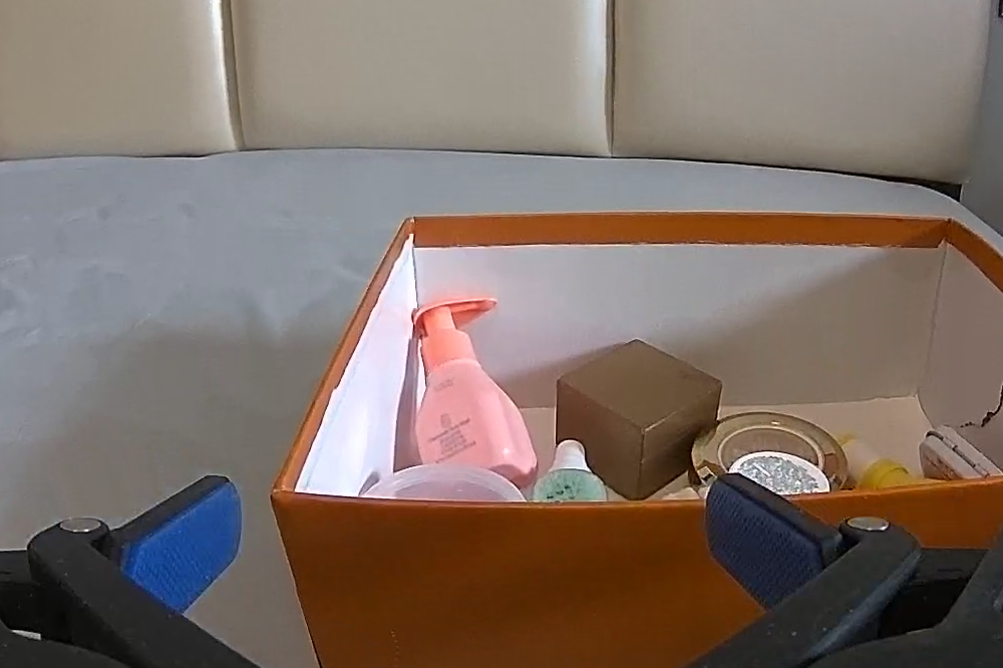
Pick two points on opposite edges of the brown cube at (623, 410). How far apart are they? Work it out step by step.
Physical size ≈ 7.2 cm
Opposite edges: (562, 375), (691, 451)
Apparent size = √((691 - 562)² + (451 - 375)²) = 150 px
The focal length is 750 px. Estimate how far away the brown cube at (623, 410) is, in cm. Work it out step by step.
Distance from the camera = focal length · physical size / apparent size = 750 · 7.2 / 150 = 36.0 cm
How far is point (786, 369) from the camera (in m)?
0.39
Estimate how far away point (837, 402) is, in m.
0.39
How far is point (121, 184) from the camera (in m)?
0.84
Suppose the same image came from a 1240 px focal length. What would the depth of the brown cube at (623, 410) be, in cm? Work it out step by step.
Distance from the camera = focal length · physical size / apparent size = 1240 · 7.2 / 150 = 59.5 cm
